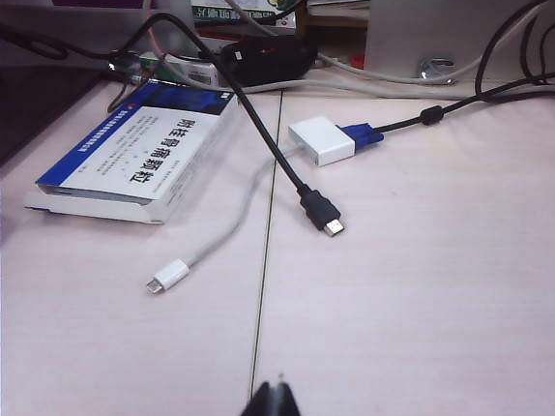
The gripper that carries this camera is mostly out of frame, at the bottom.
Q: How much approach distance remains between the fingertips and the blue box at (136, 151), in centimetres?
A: 27.7 cm.
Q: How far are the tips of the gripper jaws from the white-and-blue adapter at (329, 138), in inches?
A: 12.8 in.
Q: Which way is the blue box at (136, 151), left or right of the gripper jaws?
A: Left.
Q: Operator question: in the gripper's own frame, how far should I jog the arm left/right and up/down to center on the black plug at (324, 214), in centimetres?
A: 1.2 cm right, 7.3 cm down.
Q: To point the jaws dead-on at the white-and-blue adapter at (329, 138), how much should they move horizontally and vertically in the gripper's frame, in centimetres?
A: 1.7 cm right, 5.0 cm down.
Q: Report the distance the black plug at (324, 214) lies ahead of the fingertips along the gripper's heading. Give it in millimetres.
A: 218 mm.
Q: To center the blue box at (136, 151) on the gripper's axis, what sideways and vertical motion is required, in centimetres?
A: 14.2 cm left, 4.6 cm down.
